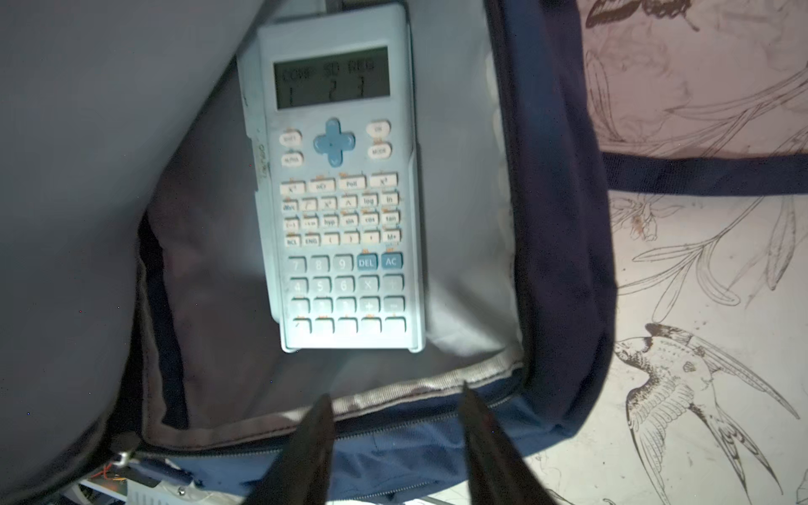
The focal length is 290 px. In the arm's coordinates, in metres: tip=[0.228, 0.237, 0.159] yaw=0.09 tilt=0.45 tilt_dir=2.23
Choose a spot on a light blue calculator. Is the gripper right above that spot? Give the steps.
Light blue calculator: at (345, 209)
Spot straight below the gripper: (417, 345)
Offset right in the picture: about -0.036 m
Offset up in the picture: about 0.064 m
Picture right, in the arm's axes = (cos(yaw), sin(yaw)) = (cos(0.09), sin(0.09)) = (0.996, 0.090)
Picture up, in the arm's axes = (-sin(yaw), cos(yaw)) = (-0.090, 0.996)
Move = offset right * picture right + offset up * picture up = -0.036 * (0.996, 0.090) + 0.064 * (-0.090, 0.996) = (-0.042, 0.061) m
New position = tip + move = (0.228, 0.237) + (-0.042, 0.061) = (0.186, 0.298) m
Distance to move = sqrt((-0.042)^2 + 0.061^2) = 0.074 m
Lined up (within 0.02 m)? 0.074 >= 0.02, so no
